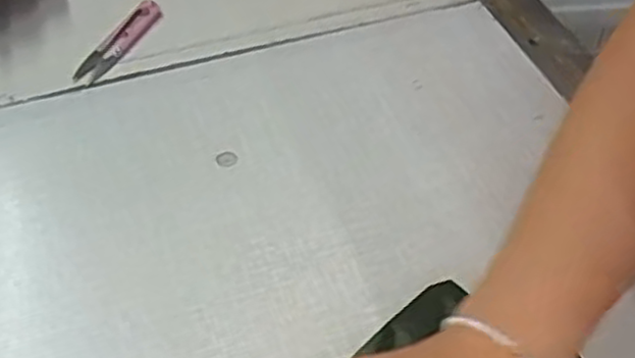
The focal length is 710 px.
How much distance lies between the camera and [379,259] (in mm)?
423

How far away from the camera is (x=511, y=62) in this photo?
21.37 inches

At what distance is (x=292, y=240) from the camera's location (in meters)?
0.43

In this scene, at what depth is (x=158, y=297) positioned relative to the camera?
40.3 centimetres

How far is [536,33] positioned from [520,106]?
9.0 centimetres

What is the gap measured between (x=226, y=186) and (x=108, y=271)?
0.313 feet

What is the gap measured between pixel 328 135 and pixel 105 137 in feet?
0.51

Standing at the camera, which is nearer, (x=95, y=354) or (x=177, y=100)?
(x=95, y=354)

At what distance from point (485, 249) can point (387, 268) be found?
5.8 cm

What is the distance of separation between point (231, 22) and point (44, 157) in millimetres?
188

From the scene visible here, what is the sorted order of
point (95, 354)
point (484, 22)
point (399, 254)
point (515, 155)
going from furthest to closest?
point (484, 22)
point (515, 155)
point (399, 254)
point (95, 354)

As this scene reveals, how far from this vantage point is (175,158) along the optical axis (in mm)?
479

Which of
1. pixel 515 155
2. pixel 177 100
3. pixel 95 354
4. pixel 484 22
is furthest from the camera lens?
pixel 484 22

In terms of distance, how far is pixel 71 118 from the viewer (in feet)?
1.66

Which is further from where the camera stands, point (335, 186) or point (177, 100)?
point (177, 100)

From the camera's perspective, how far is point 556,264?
32.2 centimetres

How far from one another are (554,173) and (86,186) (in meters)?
0.29

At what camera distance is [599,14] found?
133.2cm

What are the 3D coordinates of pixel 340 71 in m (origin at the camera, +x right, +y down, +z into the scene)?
(0.017, -0.078, 0.527)

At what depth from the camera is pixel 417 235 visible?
1.426ft

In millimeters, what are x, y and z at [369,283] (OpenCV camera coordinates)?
(30, 60, 411)

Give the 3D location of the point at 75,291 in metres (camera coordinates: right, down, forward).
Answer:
(-0.140, 0.065, 0.404)

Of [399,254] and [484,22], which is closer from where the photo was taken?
[399,254]
